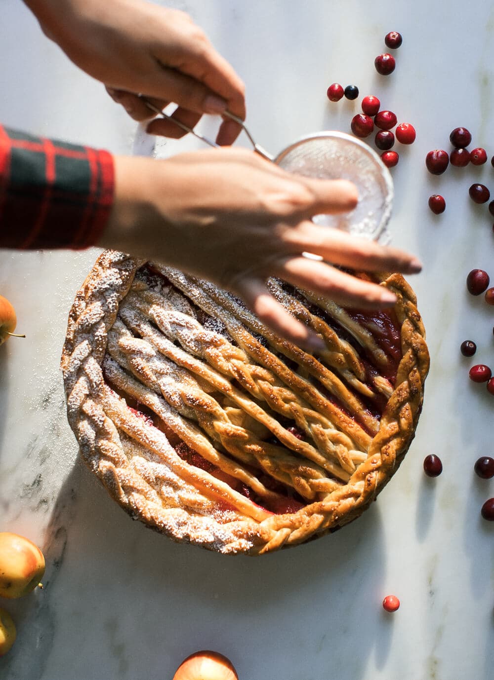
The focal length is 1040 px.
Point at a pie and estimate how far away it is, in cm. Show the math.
Pixel: (239, 406)
Opposite edges: (64, 373), (413, 435)
Span in pixels = sqrt((413 - 64)^2 + (435 - 373)^2) = 354 px
Real span: about 24.6 cm
Depth = focal length * real span / span in pixels = 1040 * 24.6 / 354 = 72.3 cm
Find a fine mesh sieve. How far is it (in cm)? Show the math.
Pixel: (332, 167)
Opposite edges: (142, 97), (391, 205)
Span in pixels = sqrt((391 - 142)^2 + (205 - 97)^2) = 271 px
Real span: about 17.2 cm
Depth = focal length * real span / span in pixels = 1040 * 17.2 / 271 = 66.0 cm
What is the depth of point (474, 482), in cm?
79.6
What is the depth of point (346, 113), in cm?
82.0
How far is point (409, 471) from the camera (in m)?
0.793
